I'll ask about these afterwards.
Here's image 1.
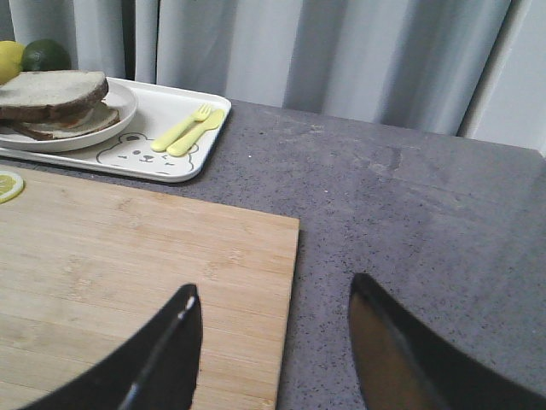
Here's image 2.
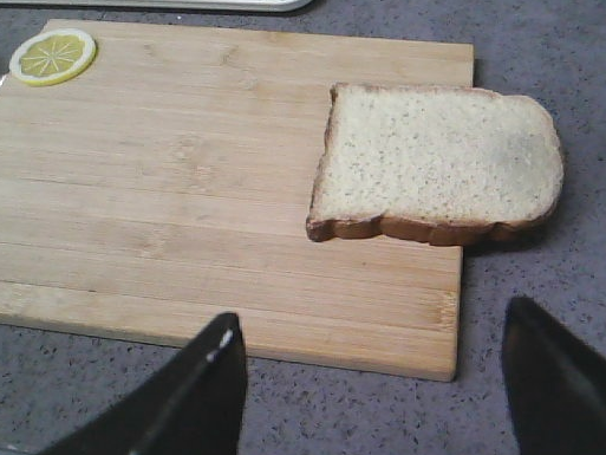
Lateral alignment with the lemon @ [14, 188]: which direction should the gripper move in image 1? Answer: left
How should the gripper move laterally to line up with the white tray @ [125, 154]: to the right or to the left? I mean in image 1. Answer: left
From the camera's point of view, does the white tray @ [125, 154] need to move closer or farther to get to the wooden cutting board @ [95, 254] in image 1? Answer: closer
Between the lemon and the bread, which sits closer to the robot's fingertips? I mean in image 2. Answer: bread
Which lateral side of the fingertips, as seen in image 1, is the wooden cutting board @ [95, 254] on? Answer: left
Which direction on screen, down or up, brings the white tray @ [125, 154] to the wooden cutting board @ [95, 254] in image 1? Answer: down
